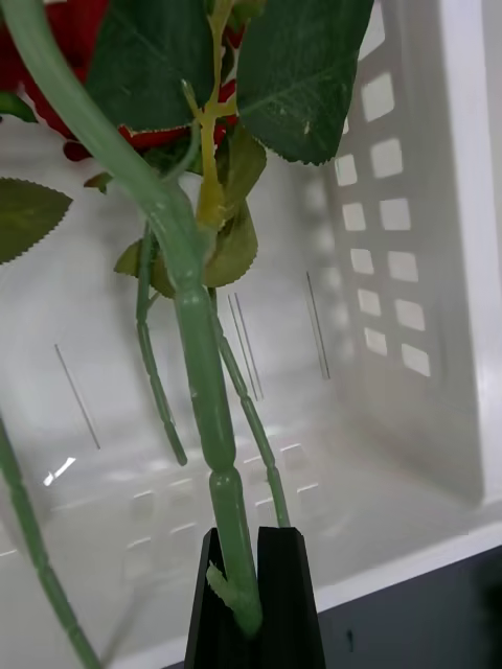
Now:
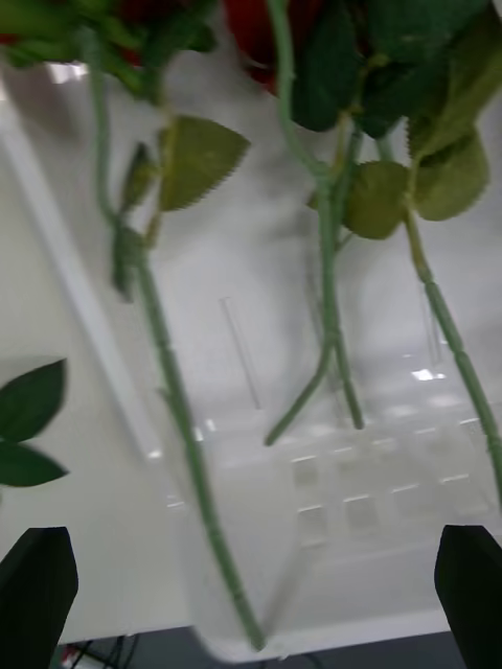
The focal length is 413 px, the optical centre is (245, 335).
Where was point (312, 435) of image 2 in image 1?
[151, 470]
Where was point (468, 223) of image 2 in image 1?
[273, 279]
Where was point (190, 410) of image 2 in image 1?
[28, 454]
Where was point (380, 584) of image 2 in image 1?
[190, 605]
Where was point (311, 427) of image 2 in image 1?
[150, 462]
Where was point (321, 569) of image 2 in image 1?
[142, 598]
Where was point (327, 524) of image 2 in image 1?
[154, 554]
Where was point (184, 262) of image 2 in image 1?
[15, 310]
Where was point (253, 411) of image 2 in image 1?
[93, 451]
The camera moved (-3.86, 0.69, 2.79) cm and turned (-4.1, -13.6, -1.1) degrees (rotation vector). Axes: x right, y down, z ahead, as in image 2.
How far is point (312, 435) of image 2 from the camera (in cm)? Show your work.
Match in image 1: (151, 470)
Lens distortion: small
With the camera's turn undone = (151, 470) rotated by (4.1, 13.6, 1.1) degrees = (249, 434)
Parallax in x = 249 − 312 = -63 px
Pixels from centre = 249 − 245 = 4 px
Depth = (focal length × move right − pixels from centre × move ahead) ÷ parallax = (413 × (-3.86) − 4 × 2.79) ÷ (-63) = (-1594.18 − 11.16) ÷ (-63) = -1605.34 ÷ (-63) = 25.5 cm
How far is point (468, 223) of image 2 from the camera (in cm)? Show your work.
Match in image 1: (273, 279)
Lens distortion: small
With the camera's turn undone = (273, 279) rotated by (4.1, 13.6, 1.1) degrees = (378, 247)
Parallax in x = 378 − 468 = -90 px
Pixels from centre = 378 − 245 = 133 px
Depth = (focal length × move right − pixels from centre × move ahead) ÷ parallax = (413 × (-3.86) − 133 × 2.79) ÷ (-90) = (-1594.18 − 371.07) ÷ (-90) = -1965.25 ÷ (-90) = 21.8 cm
